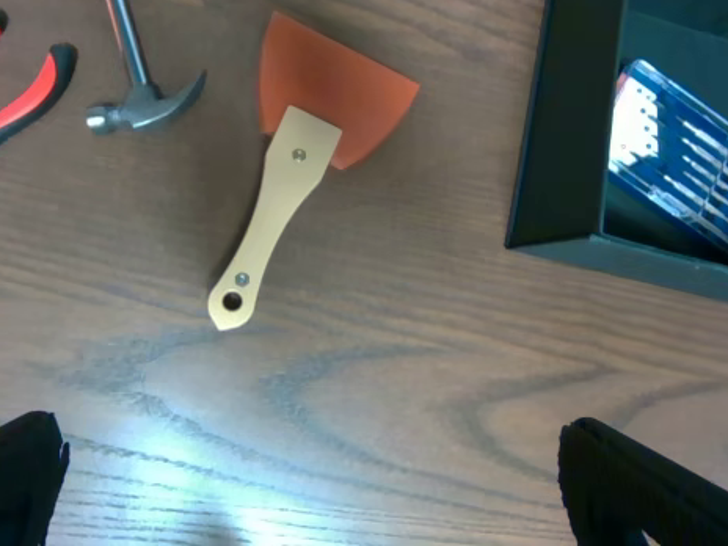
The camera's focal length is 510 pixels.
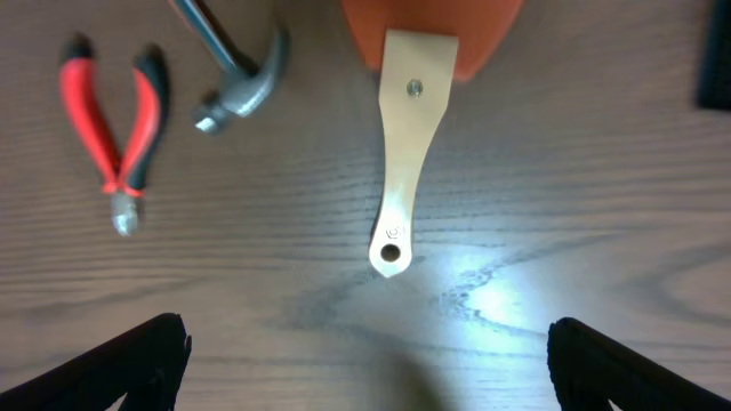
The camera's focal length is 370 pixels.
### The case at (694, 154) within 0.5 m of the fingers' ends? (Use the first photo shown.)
Yes

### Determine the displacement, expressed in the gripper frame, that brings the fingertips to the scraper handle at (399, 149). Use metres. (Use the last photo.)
0.016 m right, 0.015 m up and 0.111 m forward to reach the scraper handle at (399, 149).

